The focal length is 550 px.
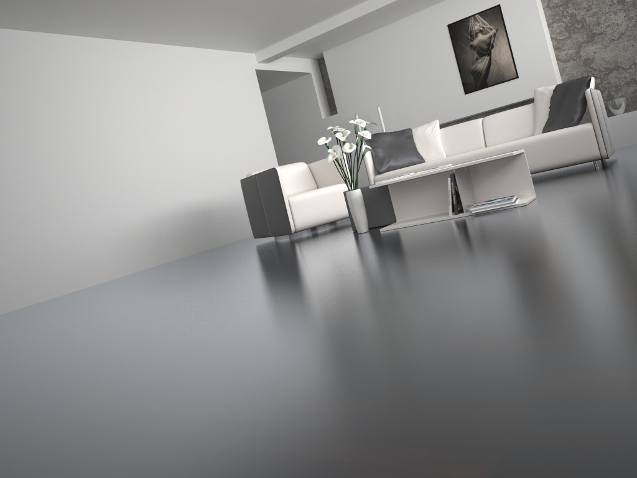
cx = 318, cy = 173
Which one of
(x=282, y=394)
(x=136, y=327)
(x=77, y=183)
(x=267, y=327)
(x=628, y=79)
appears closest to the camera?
(x=282, y=394)

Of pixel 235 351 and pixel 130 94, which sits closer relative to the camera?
pixel 235 351

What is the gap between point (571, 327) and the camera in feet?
3.47

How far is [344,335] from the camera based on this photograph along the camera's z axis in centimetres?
140

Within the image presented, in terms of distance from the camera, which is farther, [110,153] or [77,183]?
[110,153]

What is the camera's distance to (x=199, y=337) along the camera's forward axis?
1794 mm

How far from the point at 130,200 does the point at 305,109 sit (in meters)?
4.05

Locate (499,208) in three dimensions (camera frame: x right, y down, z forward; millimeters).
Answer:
(1073, 211, 3253)

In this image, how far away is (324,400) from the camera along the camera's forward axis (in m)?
1.00

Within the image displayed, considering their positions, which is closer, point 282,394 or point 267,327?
point 282,394

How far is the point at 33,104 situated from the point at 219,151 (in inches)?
91.3

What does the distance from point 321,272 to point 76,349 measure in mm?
1058

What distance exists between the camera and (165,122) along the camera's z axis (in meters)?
6.32

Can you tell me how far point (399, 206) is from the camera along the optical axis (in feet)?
12.8

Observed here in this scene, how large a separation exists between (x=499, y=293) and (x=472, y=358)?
44cm

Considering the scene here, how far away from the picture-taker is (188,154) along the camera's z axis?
6487 millimetres

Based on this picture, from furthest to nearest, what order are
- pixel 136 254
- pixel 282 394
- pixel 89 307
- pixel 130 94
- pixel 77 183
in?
pixel 130 94 → pixel 136 254 → pixel 77 183 → pixel 89 307 → pixel 282 394

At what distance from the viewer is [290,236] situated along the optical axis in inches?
199

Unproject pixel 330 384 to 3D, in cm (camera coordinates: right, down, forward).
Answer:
(2, 41, 107)

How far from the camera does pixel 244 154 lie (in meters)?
7.28

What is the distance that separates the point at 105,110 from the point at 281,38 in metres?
2.75

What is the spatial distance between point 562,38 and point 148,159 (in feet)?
17.6

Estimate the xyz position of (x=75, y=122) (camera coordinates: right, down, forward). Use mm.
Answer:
(-2399, -497, 5409)
